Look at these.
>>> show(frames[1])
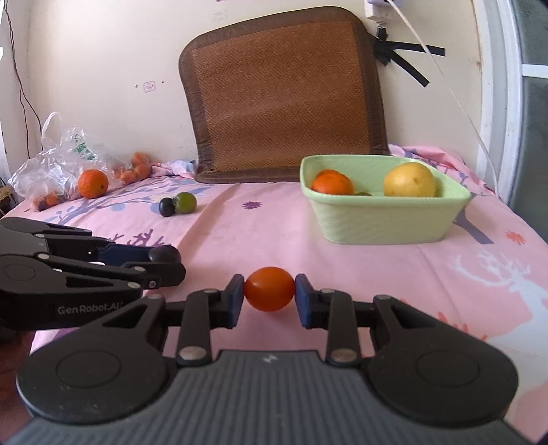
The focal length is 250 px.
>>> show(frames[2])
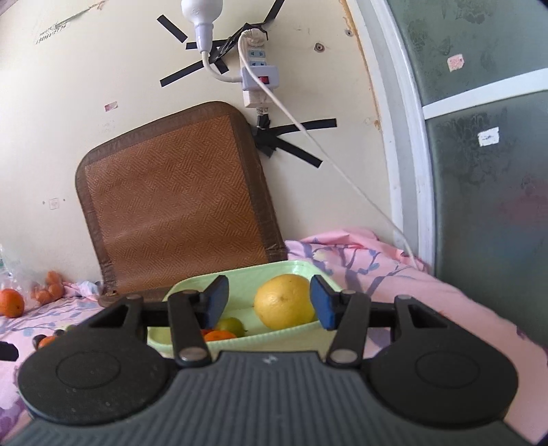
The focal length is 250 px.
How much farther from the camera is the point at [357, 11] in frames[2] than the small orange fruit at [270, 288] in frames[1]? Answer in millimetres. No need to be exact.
275
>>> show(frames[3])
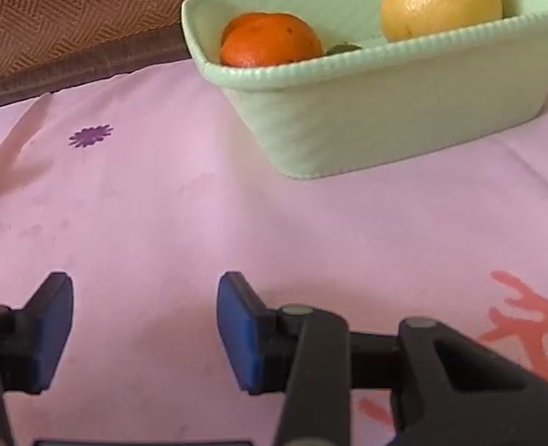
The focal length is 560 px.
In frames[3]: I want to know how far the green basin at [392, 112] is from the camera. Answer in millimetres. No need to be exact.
204
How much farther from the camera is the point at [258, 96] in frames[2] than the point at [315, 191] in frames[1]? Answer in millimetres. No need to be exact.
192
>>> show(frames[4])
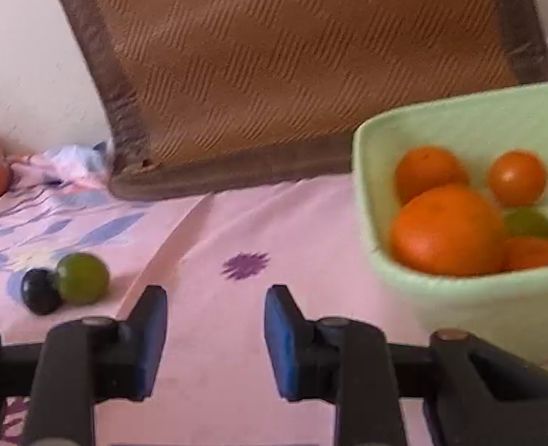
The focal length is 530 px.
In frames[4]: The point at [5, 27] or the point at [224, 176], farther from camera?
point at [5, 27]
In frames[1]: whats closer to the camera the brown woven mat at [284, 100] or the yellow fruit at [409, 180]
yellow fruit
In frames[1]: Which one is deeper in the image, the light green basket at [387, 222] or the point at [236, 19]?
point at [236, 19]
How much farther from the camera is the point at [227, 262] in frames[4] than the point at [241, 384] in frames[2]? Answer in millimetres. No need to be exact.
243
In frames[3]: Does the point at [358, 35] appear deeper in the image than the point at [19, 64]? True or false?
false
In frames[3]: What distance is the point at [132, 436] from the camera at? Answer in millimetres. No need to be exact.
140
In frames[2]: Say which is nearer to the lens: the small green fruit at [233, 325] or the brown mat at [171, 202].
small green fruit
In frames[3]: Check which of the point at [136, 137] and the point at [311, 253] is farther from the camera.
point at [136, 137]
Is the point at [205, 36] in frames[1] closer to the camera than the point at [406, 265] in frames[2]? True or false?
false
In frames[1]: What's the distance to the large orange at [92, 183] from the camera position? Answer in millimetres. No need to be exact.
422
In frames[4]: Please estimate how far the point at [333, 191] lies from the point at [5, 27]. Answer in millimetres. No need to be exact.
364
